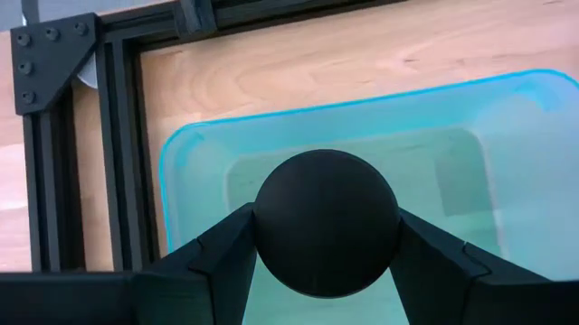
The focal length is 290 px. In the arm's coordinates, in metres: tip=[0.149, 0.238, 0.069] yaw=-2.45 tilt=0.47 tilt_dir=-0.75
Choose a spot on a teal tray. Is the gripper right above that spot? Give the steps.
Teal tray: at (507, 135)
Going straight down, the gripper lands at: (319, 216)
Error right in the picture ~ 0.121 m
Error up in the picture ~ 0.046 m
Picture right, in the arm's axes = (cos(yaw), sin(yaw)) = (cos(-2.45), sin(-2.45)) = (-0.770, -0.638)
Picture up, in the arm's axes = (-sin(yaw), cos(yaw)) = (0.638, -0.770)
Move = error right * picture right + error up * picture up = 0.121 * (-0.770, -0.638) + 0.046 * (0.638, -0.770) = (-0.064, -0.113) m
Target = tip + move = (0.149, 0.238) + (-0.064, -0.113) = (0.085, 0.125) m
Length of the move = sqrt((-0.064)**2 + (-0.113)**2) = 0.130 m
Lined up (within 0.02 m)? 0.130 >= 0.02, so no
